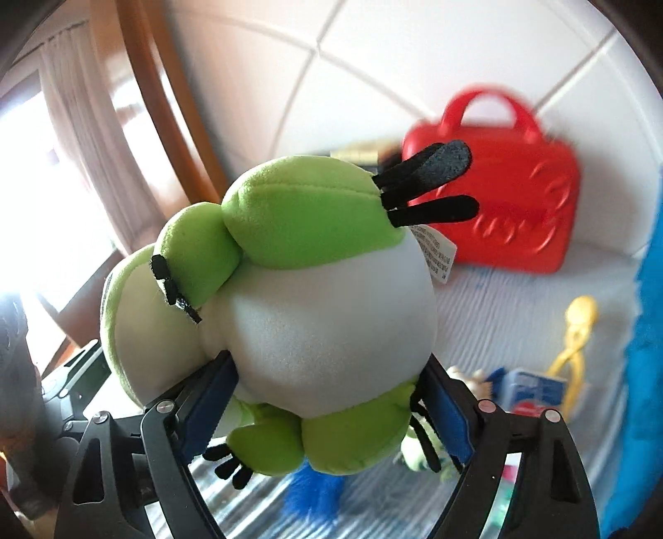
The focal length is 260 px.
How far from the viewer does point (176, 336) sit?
3.44 inches

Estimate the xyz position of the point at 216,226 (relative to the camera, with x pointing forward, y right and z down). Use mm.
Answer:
(85, -39, -20)

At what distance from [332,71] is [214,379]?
56.8cm

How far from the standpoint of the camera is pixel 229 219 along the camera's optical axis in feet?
0.275

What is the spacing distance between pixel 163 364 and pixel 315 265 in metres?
0.072

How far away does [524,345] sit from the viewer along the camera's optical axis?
0.862 ft

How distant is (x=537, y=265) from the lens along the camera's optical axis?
296mm

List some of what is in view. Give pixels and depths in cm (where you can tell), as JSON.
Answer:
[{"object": "counter", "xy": [518, 307], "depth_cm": 30.7}, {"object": "yellow plastic toy", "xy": [576, 344]}, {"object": "small blue-and-white carton", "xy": [535, 390], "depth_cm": 17.8}]

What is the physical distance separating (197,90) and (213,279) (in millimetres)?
831

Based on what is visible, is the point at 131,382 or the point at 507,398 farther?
the point at 507,398

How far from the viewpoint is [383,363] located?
85mm

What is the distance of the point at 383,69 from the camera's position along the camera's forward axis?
13.78 inches

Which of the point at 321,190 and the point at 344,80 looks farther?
the point at 344,80

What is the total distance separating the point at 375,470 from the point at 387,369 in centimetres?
22.1

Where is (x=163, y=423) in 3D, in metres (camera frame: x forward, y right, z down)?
(0.059, -0.051, 0.044)

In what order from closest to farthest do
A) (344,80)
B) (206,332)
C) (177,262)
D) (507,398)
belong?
(177,262), (206,332), (507,398), (344,80)

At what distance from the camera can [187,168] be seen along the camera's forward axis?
26.61 inches

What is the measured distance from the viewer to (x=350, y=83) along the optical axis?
1.318 feet
